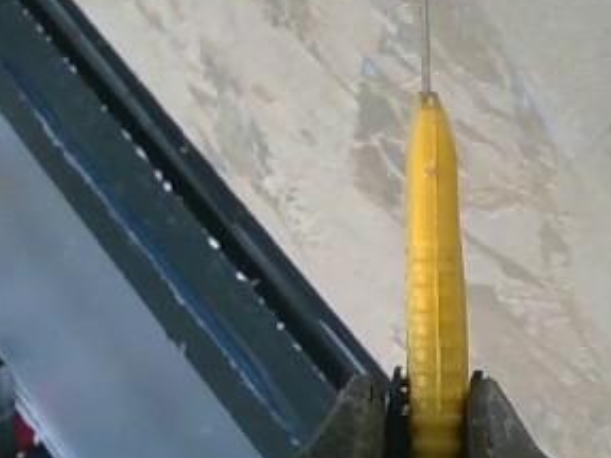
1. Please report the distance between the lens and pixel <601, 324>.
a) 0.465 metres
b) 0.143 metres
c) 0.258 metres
c)
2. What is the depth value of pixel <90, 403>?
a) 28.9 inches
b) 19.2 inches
a)
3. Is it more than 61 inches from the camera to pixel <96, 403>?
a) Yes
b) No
b)
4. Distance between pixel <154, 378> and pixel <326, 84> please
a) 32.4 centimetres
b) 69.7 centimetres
a)
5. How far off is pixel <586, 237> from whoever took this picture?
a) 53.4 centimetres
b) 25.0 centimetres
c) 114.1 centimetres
b)
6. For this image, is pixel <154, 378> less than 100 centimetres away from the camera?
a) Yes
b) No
a)
